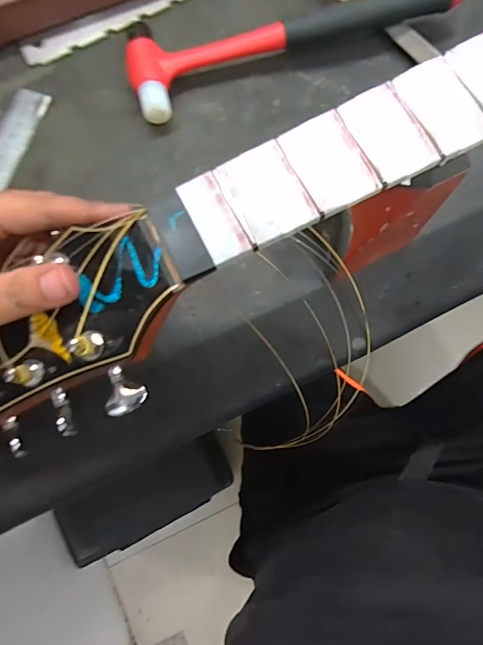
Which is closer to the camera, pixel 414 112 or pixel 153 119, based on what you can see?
pixel 414 112

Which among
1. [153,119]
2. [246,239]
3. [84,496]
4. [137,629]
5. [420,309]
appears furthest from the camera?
[137,629]

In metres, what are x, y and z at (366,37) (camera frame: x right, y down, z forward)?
(0.101, -0.228, 0.315)

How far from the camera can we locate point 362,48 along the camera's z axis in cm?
31.5

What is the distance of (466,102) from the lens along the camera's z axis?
0.181 meters

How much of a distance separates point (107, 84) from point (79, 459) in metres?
0.282

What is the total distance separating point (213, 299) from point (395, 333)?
0.131 meters

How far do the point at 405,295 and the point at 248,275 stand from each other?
11.2 cm

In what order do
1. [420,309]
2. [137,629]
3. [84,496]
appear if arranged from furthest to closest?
[137,629]
[84,496]
[420,309]

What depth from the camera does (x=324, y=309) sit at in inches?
10.92

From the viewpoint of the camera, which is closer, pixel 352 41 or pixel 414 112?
pixel 414 112

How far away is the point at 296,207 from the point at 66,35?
0.938ft

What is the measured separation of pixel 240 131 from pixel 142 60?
85mm

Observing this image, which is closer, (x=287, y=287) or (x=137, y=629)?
(x=287, y=287)

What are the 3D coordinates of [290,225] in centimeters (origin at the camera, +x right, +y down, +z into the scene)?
(2.3, -4.4, 17.9)

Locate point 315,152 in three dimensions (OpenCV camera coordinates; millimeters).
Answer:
(35, -79, 184)

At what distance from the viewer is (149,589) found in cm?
93.7

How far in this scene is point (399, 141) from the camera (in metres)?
0.182

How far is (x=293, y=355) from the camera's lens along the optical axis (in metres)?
0.278

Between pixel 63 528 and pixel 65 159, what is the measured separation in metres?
0.783

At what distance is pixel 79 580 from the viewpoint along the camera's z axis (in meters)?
0.856

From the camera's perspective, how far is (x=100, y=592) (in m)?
0.899

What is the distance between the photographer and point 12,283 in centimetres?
18.3
